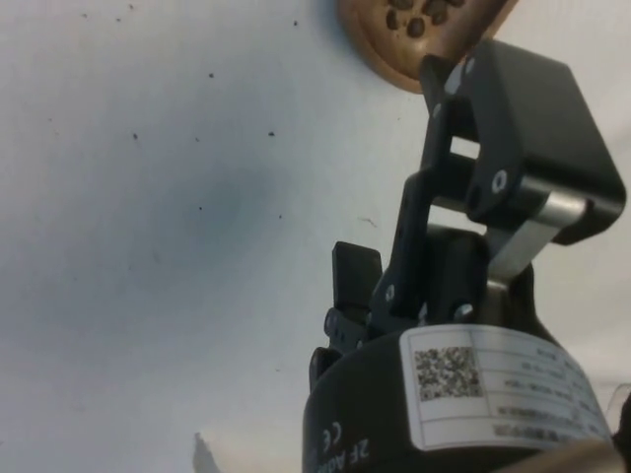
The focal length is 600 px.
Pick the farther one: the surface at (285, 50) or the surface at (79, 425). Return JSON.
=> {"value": "surface at (79, 425)"}
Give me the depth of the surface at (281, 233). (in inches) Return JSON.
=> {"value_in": 14.5}
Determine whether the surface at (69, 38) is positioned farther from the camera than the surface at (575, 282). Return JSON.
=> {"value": false}
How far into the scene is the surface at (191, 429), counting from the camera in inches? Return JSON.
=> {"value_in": 20.1}
